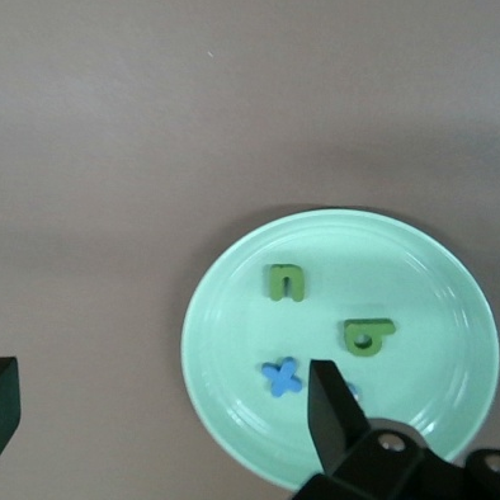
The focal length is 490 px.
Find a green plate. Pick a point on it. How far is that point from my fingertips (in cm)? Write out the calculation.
Where the fingertips would meet: at (163, 386), depth ≈ 16.4 cm
Green plate: at (372, 268), depth ≈ 32.6 cm
Ahead = object depth − fingertip depth = 32.6 − 16.4 = 16.2 cm
Right of the fingertips ≈ 12.8 cm
Down from the fingertips ≈ -1.7 cm
Straight-line distance = √(ahead² + right² + down²) = √(16.2² + 12.8² + (-1.7)²) = 20.7 cm
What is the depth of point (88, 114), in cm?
34.7
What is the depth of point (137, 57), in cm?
33.5
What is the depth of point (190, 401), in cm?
37.0
